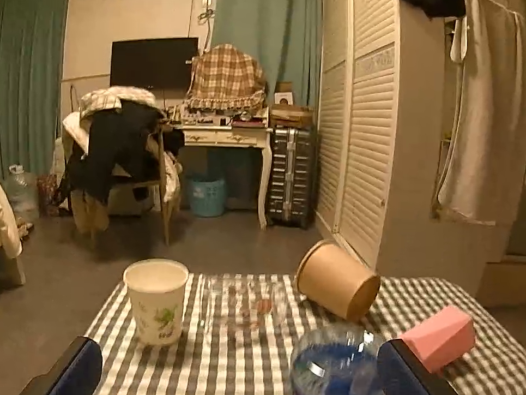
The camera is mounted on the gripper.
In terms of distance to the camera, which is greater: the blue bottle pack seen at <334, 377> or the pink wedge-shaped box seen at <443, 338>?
pink wedge-shaped box
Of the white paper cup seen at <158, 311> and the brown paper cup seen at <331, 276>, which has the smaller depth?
white paper cup
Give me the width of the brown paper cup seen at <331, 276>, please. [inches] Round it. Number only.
3
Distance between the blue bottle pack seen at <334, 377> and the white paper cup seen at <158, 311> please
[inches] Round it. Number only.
8
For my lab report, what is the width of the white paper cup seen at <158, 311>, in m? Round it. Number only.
0.06
